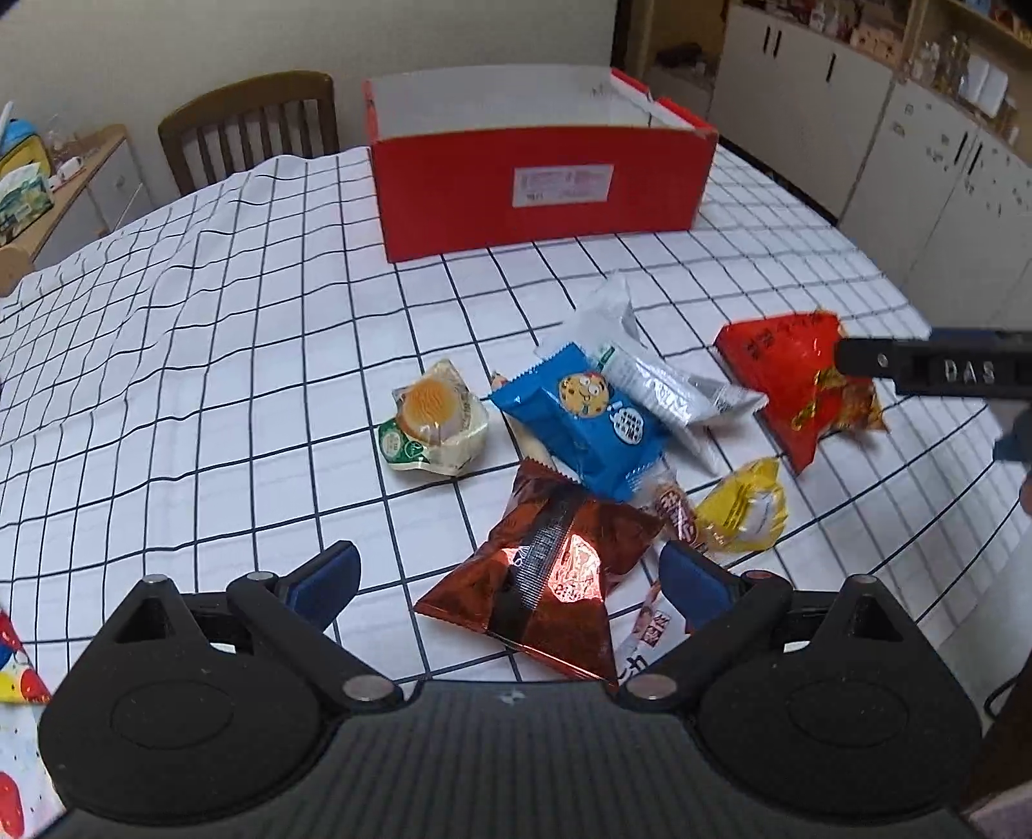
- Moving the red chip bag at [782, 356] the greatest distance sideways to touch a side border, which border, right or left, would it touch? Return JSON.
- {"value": "left"}
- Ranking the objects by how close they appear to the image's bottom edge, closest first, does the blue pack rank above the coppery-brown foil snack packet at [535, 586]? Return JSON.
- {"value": "no"}
